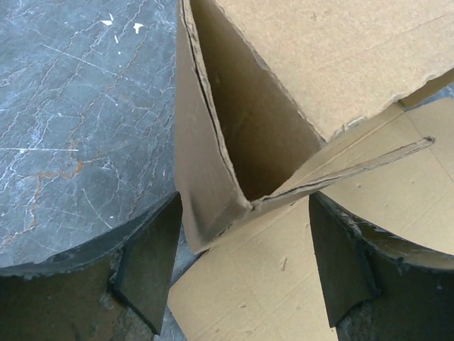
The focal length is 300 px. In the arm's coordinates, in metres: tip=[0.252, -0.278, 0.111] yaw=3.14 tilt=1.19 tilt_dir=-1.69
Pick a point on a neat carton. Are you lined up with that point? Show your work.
Neat carton: pixel (287, 62)
Where the gripper would land, going straight down: (241, 198)
Gap right in the image ~ -0.011 m (measured in the arm's xy plane; from this camera angle, the point appears right of the landing spot)
Gap up in the image ~ 0.018 m
Image right, in the arm's axes = (cos(yaw), sin(yaw)) = (cos(3.14), sin(3.14)) = (-1.000, 0.002)
Image up, in the arm's axes = (-sin(yaw), cos(yaw)) = (-0.002, -1.000)
Move = gap right * image right + gap up * image up = -0.011 * (-1.000, 0.002) + 0.018 * (-0.002, -1.000) = (0.011, -0.018) m
Goal = tip + move = (0.252, -0.278) + (0.011, -0.018) = (0.263, -0.296) m
Length of the move = sqrt(0.011**2 + (-0.018)**2) = 0.021 m
Lined up (within 0.02 m)? 0.021 >= 0.02, so no
